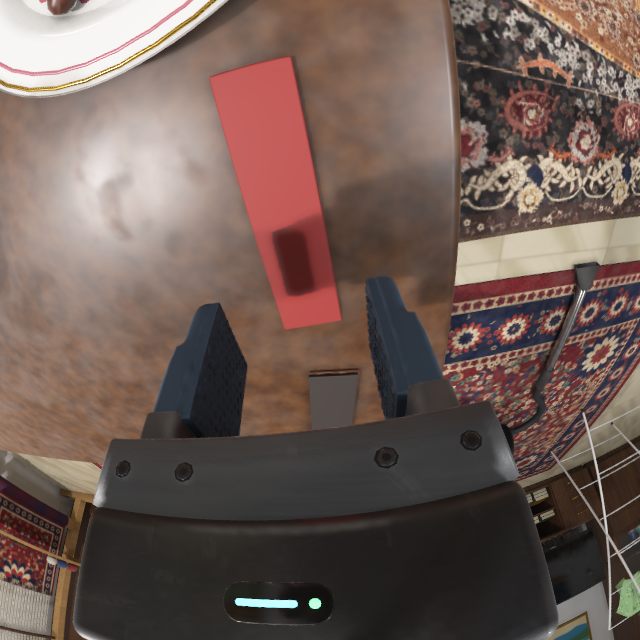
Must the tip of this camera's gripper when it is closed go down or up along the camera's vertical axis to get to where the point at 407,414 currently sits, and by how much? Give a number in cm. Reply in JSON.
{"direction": "down", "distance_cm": 2.2}

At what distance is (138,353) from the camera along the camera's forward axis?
0.202m

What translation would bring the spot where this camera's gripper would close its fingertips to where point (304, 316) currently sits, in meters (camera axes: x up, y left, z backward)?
(0.005, 0.001, -0.053)

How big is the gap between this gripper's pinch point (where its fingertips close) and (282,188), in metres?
0.061

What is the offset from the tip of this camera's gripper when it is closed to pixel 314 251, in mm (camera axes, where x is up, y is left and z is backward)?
(36, -5, -26)

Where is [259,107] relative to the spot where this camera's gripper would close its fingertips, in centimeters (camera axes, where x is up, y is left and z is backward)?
(8.8, 1.6, 2.1)

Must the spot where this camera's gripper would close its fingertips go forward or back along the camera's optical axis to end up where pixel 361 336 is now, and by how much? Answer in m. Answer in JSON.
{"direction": "forward", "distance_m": 0.070}

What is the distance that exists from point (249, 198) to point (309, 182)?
28 mm

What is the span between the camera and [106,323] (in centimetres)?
18.3

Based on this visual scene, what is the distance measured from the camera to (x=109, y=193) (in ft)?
0.422

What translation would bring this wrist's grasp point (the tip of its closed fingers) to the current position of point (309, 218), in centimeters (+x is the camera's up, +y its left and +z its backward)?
(5.0, -0.3, -1.4)

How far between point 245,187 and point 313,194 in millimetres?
30

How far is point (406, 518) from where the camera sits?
0.048 metres

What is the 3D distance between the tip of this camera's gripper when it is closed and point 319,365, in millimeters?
91

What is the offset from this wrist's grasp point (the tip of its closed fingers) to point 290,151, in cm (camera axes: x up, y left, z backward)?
(7.3, 0.4, 0.8)

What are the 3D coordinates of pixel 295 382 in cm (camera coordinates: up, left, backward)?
(-4.5, 1.7, -22.8)

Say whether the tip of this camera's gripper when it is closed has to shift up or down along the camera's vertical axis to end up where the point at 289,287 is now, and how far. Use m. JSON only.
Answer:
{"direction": "up", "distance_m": 0.020}

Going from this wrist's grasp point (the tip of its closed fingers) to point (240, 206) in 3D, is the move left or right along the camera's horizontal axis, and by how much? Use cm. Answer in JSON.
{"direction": "left", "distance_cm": 2.9}

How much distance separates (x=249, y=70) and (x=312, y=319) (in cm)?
13.3

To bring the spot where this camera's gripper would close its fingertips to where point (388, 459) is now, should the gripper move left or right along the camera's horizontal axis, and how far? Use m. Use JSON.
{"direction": "right", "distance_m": 0.021}
